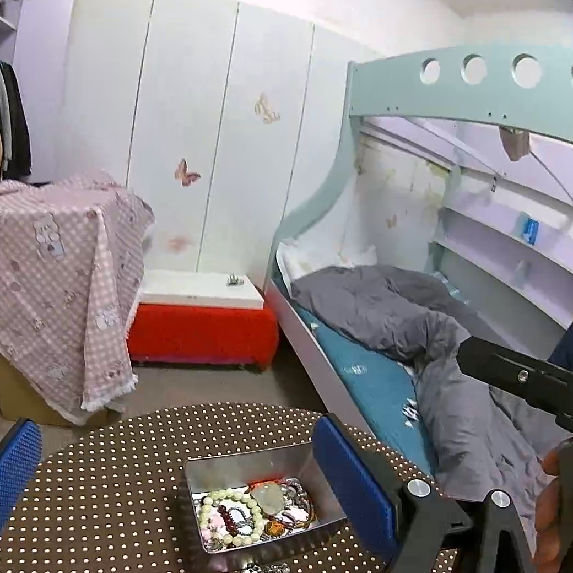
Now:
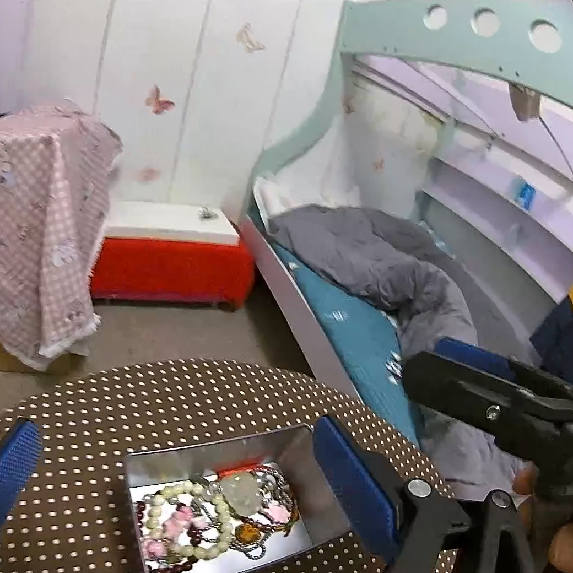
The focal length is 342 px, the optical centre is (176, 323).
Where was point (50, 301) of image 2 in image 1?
[93, 360]
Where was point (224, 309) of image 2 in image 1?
[251, 371]
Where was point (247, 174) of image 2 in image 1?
[269, 241]
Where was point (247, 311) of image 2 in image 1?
[273, 373]
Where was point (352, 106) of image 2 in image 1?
[364, 166]
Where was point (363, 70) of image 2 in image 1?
[371, 130]
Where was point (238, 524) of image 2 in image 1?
[267, 522]
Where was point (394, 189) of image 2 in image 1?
[407, 244]
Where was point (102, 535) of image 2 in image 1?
[159, 530]
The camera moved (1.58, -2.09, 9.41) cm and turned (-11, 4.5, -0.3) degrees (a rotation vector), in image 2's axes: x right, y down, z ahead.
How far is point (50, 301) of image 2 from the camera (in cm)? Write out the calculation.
In image 1: (93, 360)
Lens distortion: too large to triangulate
Depth by eye ≈ 84.6 cm
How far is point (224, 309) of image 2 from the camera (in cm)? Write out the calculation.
In image 1: (251, 371)
Lens distortion: small
Corrected for the turn = (251, 371) rotated by (11, -4.5, 0.3) degrees = (223, 305)
Shift in y = 305 − 309 = -4 px, too small to triangulate
Depth by eye ≈ 164.8 cm
